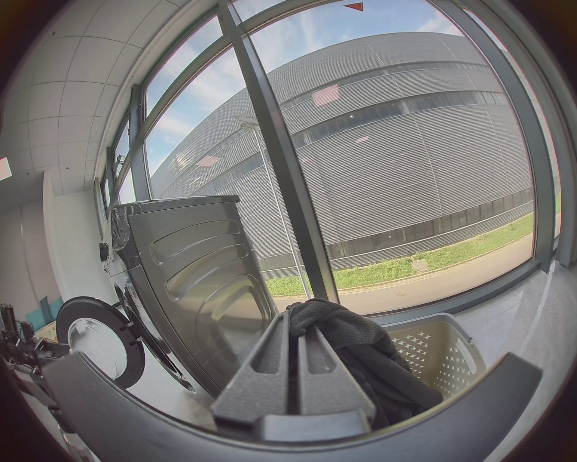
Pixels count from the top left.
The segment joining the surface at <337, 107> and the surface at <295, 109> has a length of 19 cm.
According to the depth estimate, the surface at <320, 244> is 70 cm from the camera.
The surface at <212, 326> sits 33 cm from the camera.
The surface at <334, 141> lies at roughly 61 cm from the camera.
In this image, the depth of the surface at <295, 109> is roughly 61 cm.
